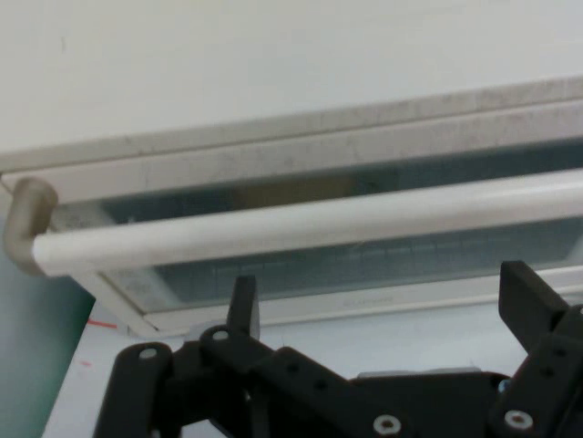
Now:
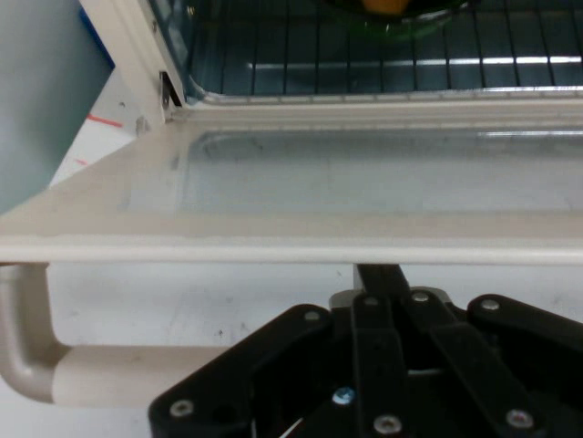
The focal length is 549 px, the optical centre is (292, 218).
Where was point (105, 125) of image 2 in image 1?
[102, 327]
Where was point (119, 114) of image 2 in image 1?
[114, 316]
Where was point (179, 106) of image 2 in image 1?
[161, 321]
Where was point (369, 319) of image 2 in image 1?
on the gripper
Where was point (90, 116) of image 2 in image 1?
[90, 320]
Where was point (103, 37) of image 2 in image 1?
[100, 300]
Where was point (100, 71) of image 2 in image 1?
hidden
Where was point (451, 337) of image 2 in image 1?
on the gripper
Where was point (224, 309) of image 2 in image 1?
out of view
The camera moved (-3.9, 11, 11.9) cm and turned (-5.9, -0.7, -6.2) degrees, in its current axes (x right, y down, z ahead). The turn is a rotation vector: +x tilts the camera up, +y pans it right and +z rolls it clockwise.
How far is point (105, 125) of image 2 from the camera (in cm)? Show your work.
Same point in image 1: (102, 327)
Lens distortion: small
With the camera's turn undone = (102, 327) rotated by (5.9, 0.7, 6.2) degrees = (104, 249)
Parallax in y = 249 - 125 = 124 px
Pixels from centre = 249 - 218 = 31 px
Depth = (focal length * move down - pixels from centre * move ahead) / parallax = (549 * 11 - 31 * 11.9) / 124 = (6039 - 368.9) / 124 = 5670.1 / 124 = 45.7 cm
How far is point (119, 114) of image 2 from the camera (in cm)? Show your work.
Same point in image 1: (114, 316)
Lens distortion: small
With the camera's turn undone = (114, 316) rotated by (5.9, 0.7, 6.2) degrees = (117, 239)
Parallax in y = 239 - 114 = 125 px
Pixels from centre = 239 - 218 = 21 px
Depth = (focal length * move down - pixels from centre * move ahead) / parallax = (549 * 11 - 21 * 11.9) / 125 = (6039 - 249.9) / 125 = 5789.1 / 125 = 46.3 cm
